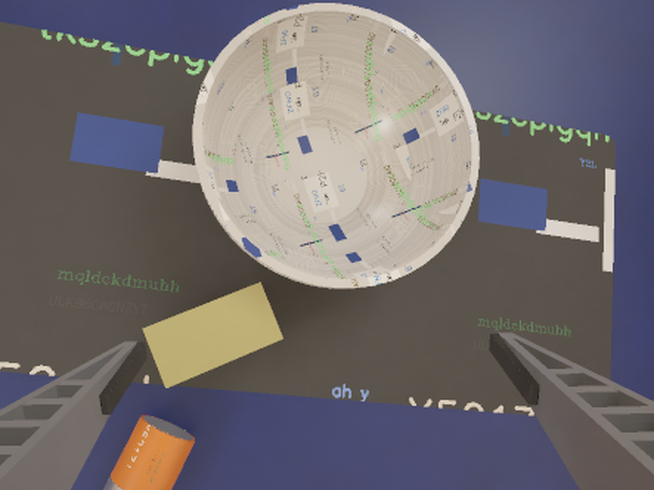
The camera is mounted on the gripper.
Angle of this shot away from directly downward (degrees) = 15
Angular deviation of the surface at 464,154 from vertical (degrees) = 6
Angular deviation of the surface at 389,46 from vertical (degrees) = 11
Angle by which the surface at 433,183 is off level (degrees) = 58
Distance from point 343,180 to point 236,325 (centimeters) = 12.3
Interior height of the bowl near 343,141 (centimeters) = 6.2
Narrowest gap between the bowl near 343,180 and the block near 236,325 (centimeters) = 0.9
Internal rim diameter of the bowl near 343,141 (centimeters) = 14.7
